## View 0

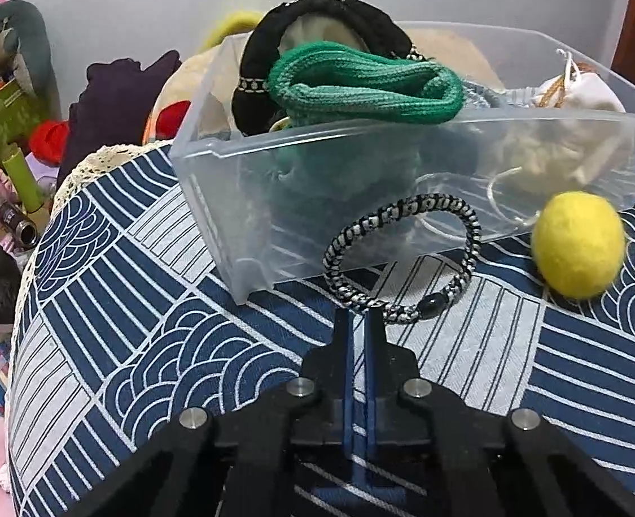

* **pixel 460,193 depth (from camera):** 0.126 m
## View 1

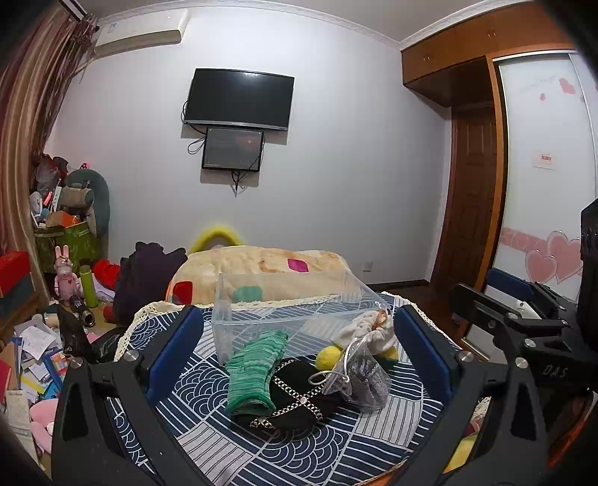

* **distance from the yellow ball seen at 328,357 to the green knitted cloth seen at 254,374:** 0.108 m
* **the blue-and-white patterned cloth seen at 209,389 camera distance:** 0.228 m
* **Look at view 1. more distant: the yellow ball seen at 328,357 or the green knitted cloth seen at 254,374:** the yellow ball
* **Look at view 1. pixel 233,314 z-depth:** 0.408 m
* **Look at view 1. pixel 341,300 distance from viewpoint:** 0.492 m
